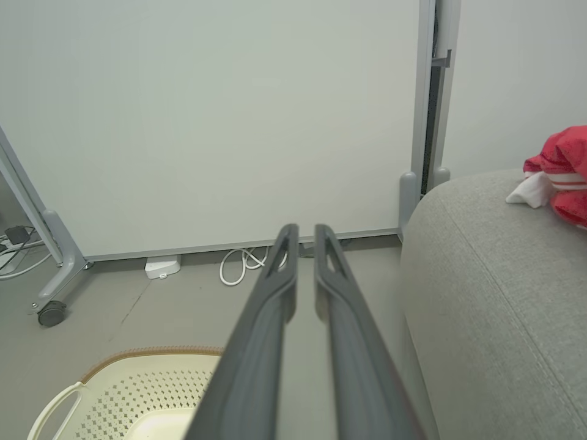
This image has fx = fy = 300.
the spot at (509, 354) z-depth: 223 millimeters.
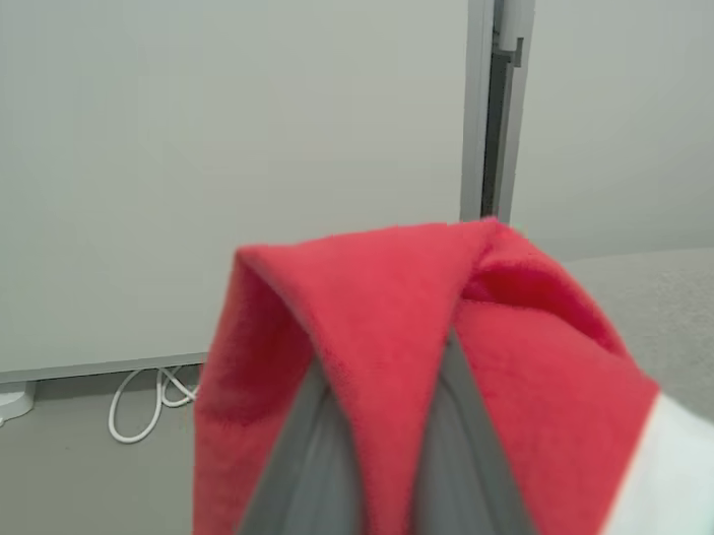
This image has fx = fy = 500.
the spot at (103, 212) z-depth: 631 millimeters.
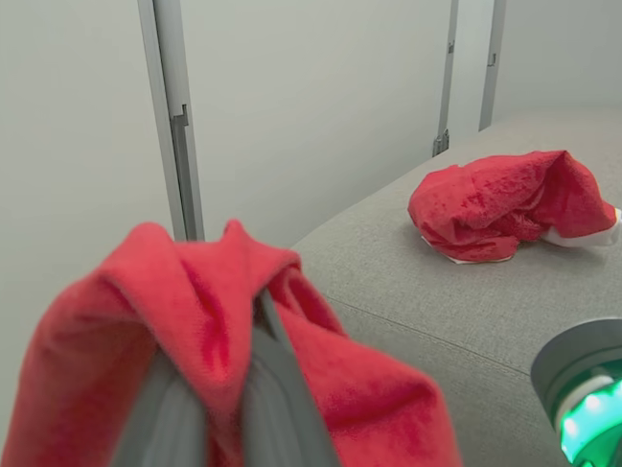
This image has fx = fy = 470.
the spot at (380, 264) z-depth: 540 millimeters.
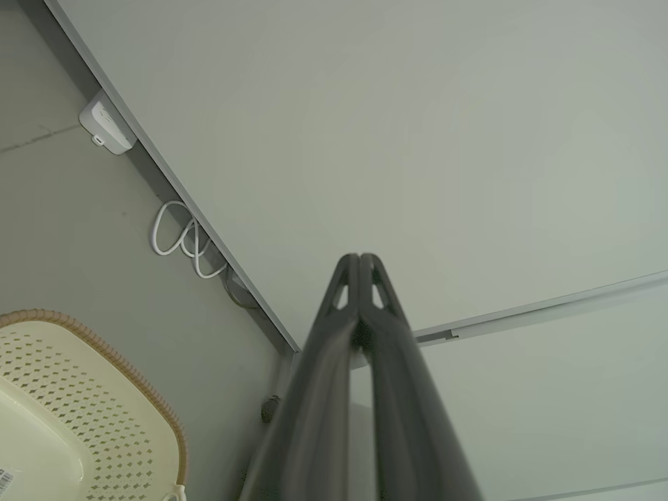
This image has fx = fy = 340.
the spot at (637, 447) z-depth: 1089 millimeters.
